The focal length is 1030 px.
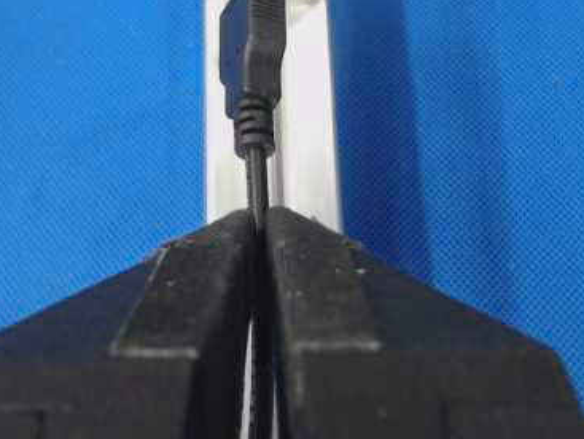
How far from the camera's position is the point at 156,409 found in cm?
8.6

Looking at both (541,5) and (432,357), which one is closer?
(432,357)

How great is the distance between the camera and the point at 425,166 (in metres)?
0.257

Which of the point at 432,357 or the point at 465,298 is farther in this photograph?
the point at 465,298

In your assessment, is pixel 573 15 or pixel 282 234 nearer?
pixel 282 234

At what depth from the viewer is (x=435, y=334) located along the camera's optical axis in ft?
0.325

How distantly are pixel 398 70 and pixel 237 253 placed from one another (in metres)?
0.147

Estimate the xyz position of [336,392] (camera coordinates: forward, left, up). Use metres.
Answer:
(0.089, -0.004, -0.015)

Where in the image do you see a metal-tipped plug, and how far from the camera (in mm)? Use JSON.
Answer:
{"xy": [255, 35], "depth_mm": 154}

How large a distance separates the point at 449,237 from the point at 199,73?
7.6 centimetres

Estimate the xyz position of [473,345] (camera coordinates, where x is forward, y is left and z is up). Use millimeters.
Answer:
(96, -17, -12)

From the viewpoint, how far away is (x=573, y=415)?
81 mm

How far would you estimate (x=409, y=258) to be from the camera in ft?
0.815

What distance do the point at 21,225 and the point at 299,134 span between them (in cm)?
7.4

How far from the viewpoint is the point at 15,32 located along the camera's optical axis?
27.0 cm

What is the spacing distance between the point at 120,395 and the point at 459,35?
0.203 m

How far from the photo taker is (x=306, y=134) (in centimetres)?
22.8

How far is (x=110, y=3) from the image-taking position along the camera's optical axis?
27.4 centimetres
